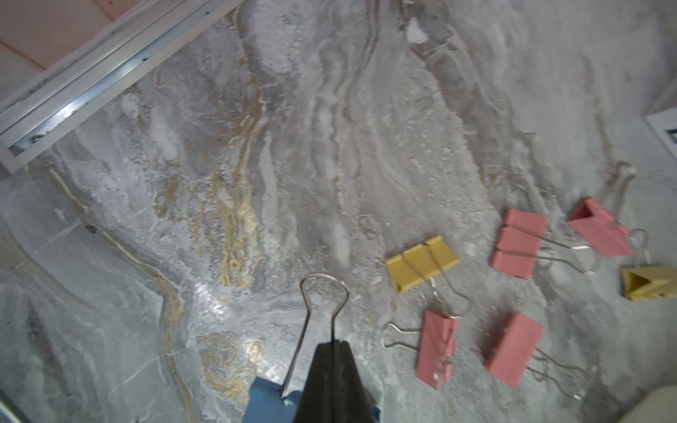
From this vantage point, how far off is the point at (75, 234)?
16.7 cm

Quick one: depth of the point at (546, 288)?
21.0 cm

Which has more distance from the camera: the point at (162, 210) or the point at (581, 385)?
the point at (581, 385)

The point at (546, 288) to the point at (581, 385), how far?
8.8 cm

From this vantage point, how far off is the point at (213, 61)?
18.1 cm

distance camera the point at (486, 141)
20.6 cm

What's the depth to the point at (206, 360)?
17.5 cm

